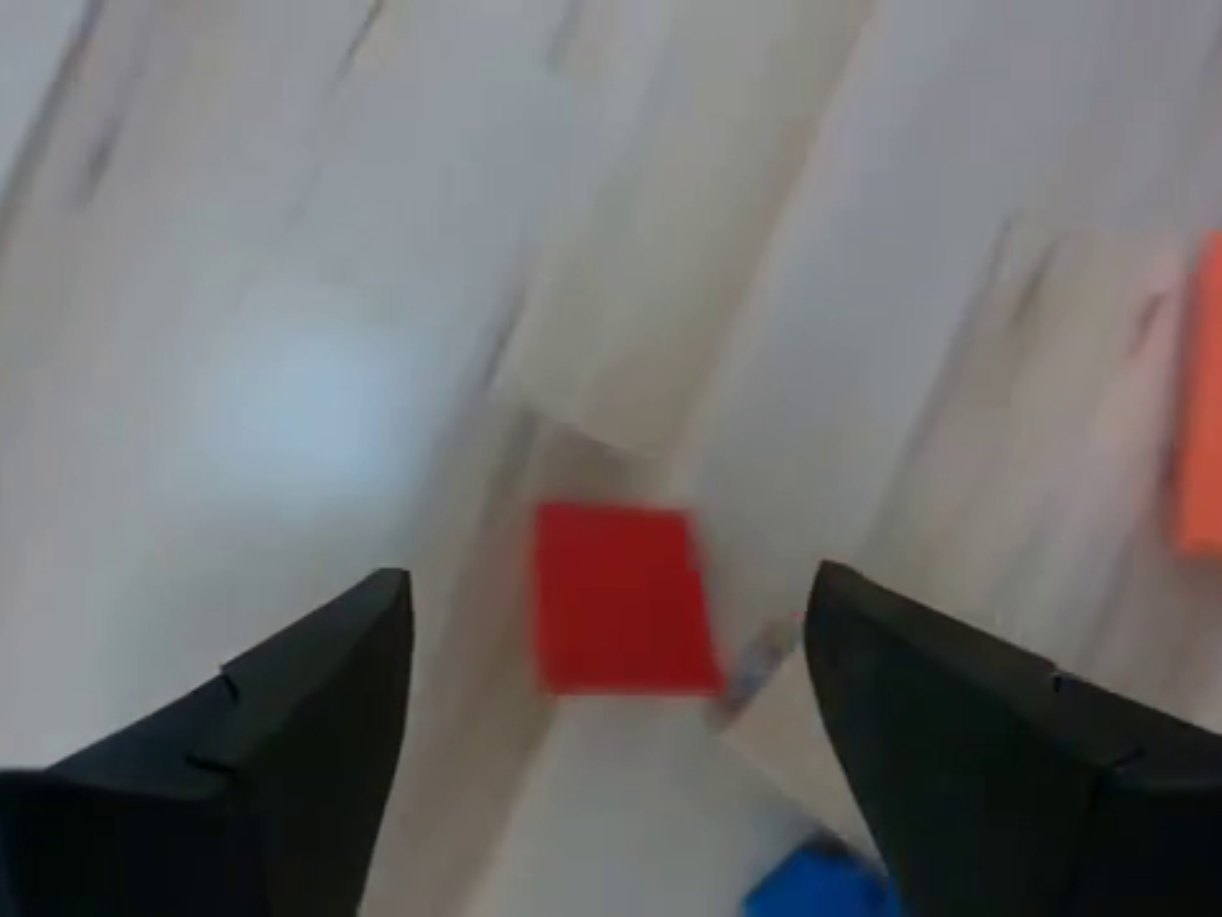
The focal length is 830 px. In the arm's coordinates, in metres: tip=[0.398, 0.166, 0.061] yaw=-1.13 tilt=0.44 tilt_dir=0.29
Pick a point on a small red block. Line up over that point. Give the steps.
Small red block: pixel (617, 599)
Going straight down, the gripper lands at: (570, 590)
Offset right in the image ~ 0.009 m
Offset up in the image ~ -0.002 m
Image right, in the arm's axes = (cos(yaw), sin(yaw)) = (cos(-1.13), sin(-1.13)) = (0.427, -0.904)
Image up, in the arm's axes = (-sin(yaw), cos(yaw)) = (0.904, 0.427)
Move = offset right * image right + offset up * image up = 0.009 * (0.427, -0.904) + (-0.002) * (0.904, 0.427) = (0.002, -0.009) m
Goal = tip + move = (0.398, 0.166) + (0.002, -0.009) = (0.400, 0.157) m
Distance to move = sqrt(0.002**2 + (-0.009)**2) = 0.009 m
Lined up already (within 0.02 m)? 0.009 < 0.02, so yes
